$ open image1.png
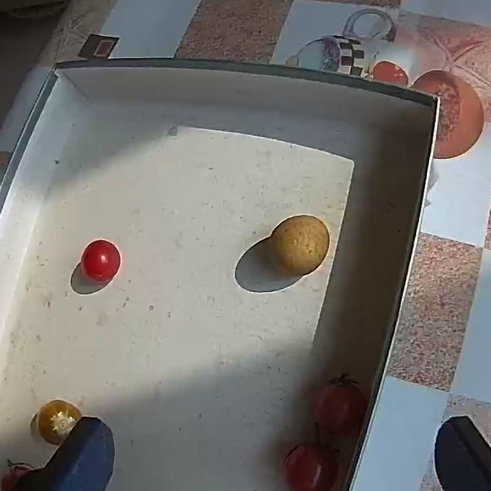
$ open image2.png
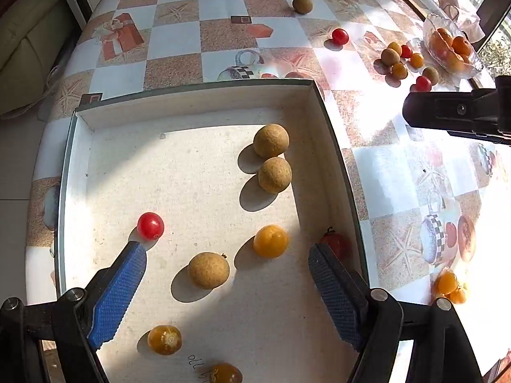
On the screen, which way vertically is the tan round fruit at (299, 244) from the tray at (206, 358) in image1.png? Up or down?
up
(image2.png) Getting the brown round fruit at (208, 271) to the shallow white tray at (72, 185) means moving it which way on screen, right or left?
left
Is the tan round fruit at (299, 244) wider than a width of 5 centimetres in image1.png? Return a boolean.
false
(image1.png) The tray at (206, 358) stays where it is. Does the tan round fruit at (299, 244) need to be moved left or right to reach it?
left
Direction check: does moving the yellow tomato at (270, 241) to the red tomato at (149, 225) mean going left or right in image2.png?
left
